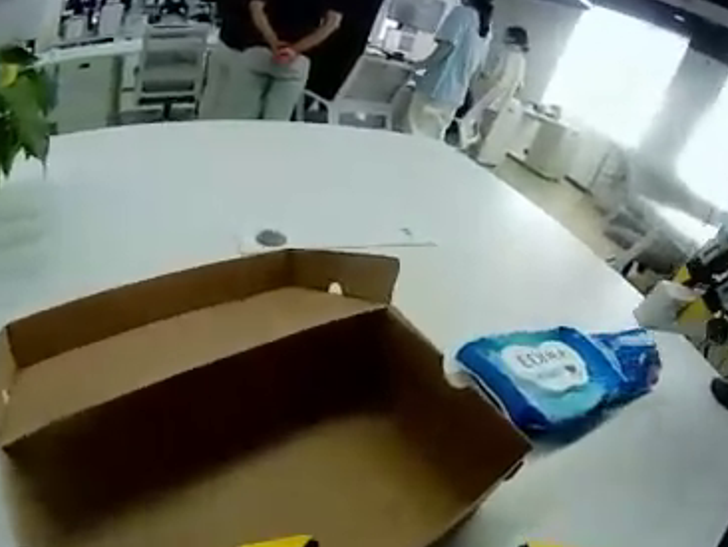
Tell me how far into the scene the point at (645, 422) sits, measured from the camera.
1) 64.6 centimeters 2) 25.1 centimeters 3) 40.3 centimeters 4) 15.6 centimeters
3
Compute the depth of the point at (717, 269) in camera coordinates.
1) 36.7 centimeters 2) 12.1 centimeters 3) 21.1 centimeters
1
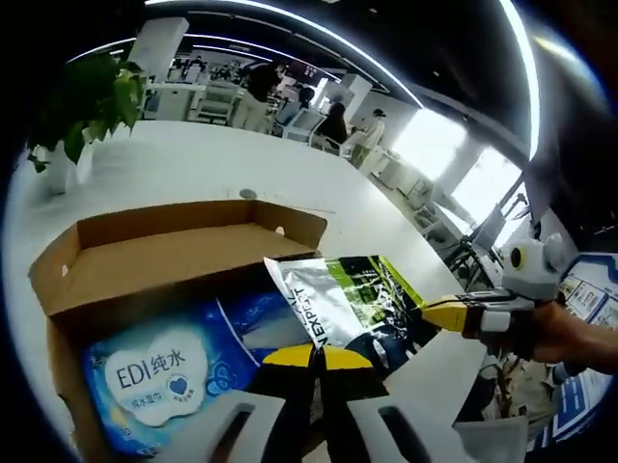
Tell me how far into the scene the point at (211, 96) sits, measured from the camera.
1) 116.6 centimeters 2) 183.3 centimeters
2
Compute the depth of the point at (472, 129) in camera coordinates.
1) 278.5 centimeters 2) 594.1 centimeters
1
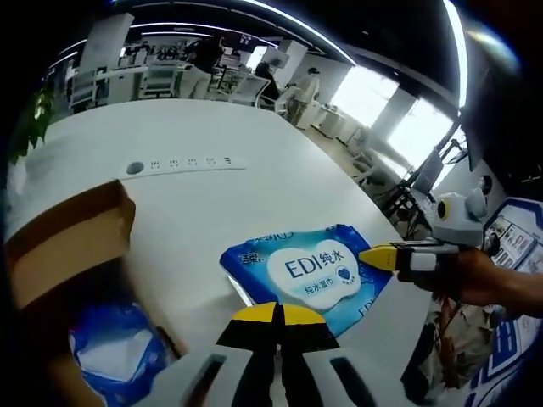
Tell me how far into the scene the point at (267, 114) sits, measured from the camera.
1) 80.4 centimeters 2) 127.2 centimeters
1
Compute the depth of the point at (415, 197) in camera coordinates.
1) 118.4 centimeters 2) 60.0 centimeters 3) 461.0 centimeters 4) 233.6 centimeters
2
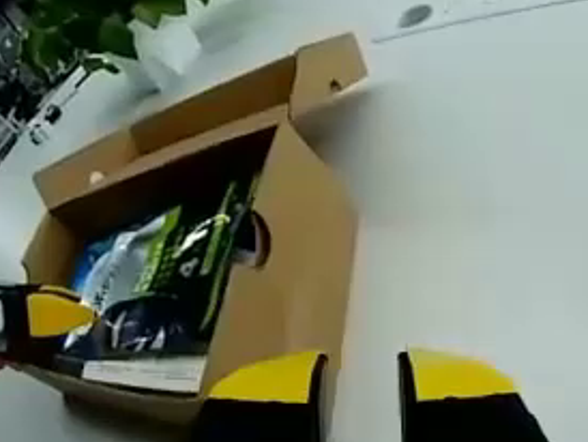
Tell me how far into the scene the point at (155, 149) sits, measured from the camera.
1) 49.5 centimeters 2) 24.1 centimeters
1
Compute the depth of the point at (80, 224) in camera coordinates.
1) 39.6 centimeters 2) 23.3 centimeters 3) 13.7 centimeters 4) 8.1 centimeters
1
